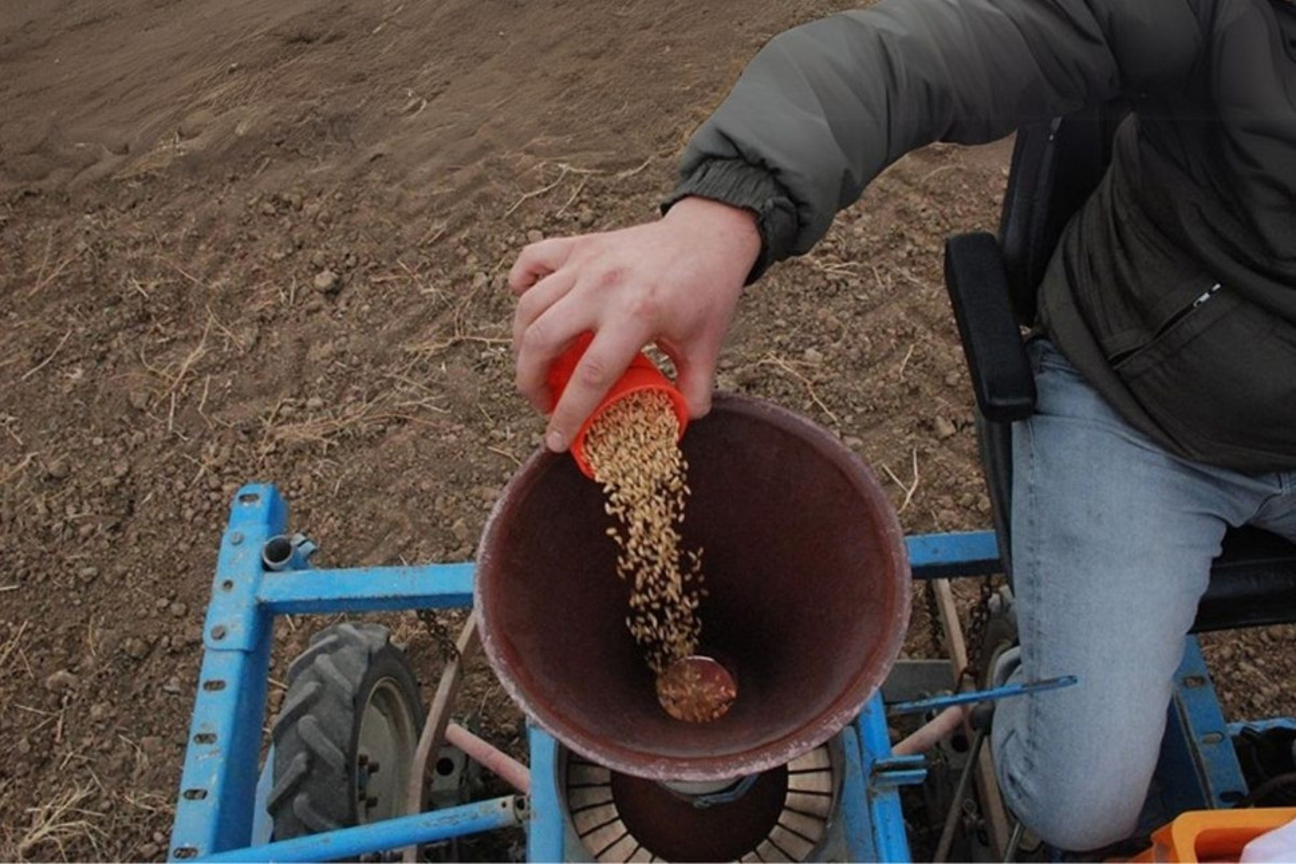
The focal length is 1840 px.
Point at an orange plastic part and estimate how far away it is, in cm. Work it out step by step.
Pixel: (617, 391)
Edges: (550, 390), (682, 394)
Apparent span = √((682 - 550)² + (394 - 390)²) = 132 px
Physical span ≈ 8.2 cm
Depth = focal length · physical span / apparent span = 1840 · 8.2 / 132 = 114.3 cm
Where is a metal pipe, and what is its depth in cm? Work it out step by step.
Pixel: (438, 722)
Edges: (401, 859), (471, 615)
Apparent span = √((471 - 401)² + (859 - 615)²) = 254 px
Physical span ≈ 21.1 cm
Depth = focal length · physical span / apparent span = 1840 · 21.1 / 254 = 152.9 cm
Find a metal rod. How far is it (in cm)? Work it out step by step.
Pixel: (985, 760)
Edges: (948, 580), (999, 853)
Apparent span = √((999 - 948)² + (853 - 580)²) = 278 px
Physical span ≈ 22.8 cm
Depth = focal length · physical span / apparent span = 1840 · 22.8 / 278 = 150.9 cm
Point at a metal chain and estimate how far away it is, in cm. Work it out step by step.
Pixel: (977, 631)
Edges: (972, 685), (988, 576)
Apparent span = √((988 - 972)² + (685 - 576)²) = 110 px
Physical span ≈ 9.2 cm
Depth = focal length · physical span / apparent span = 1840 · 9.2 / 110 = 153.9 cm
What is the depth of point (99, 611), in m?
1.845
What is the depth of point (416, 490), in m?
1.909
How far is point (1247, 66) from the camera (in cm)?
124.5
